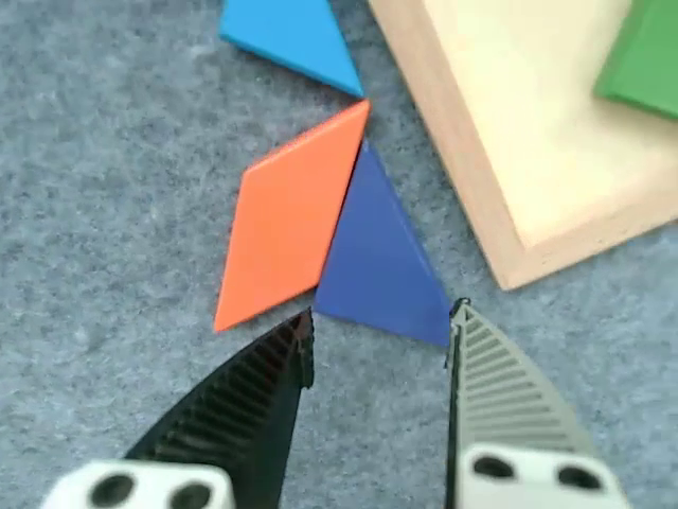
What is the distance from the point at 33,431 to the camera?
0.540 feet

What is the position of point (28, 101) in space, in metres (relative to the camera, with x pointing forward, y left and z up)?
(0.118, 0.077, 0.038)

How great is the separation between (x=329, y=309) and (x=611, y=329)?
0.08 meters

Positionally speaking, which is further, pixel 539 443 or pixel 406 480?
pixel 406 480

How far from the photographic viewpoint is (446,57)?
0.11 meters

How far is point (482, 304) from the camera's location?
0.457ft

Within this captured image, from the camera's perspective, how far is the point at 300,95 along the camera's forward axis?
116mm

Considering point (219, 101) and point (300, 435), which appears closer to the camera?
point (219, 101)

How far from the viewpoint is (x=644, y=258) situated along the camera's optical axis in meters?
0.13

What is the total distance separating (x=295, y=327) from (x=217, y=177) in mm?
44

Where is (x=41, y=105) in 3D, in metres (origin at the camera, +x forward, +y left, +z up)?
(0.118, 0.073, 0.037)

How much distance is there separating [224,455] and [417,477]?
0.11 meters

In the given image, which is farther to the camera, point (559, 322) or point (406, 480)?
point (406, 480)

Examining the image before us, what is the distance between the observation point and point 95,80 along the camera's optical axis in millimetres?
116

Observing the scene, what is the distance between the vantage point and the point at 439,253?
0.437 ft

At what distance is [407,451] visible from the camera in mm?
164

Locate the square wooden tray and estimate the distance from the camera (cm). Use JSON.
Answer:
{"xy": [456, 171], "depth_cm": 11.7}

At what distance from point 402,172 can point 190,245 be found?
2.42 inches
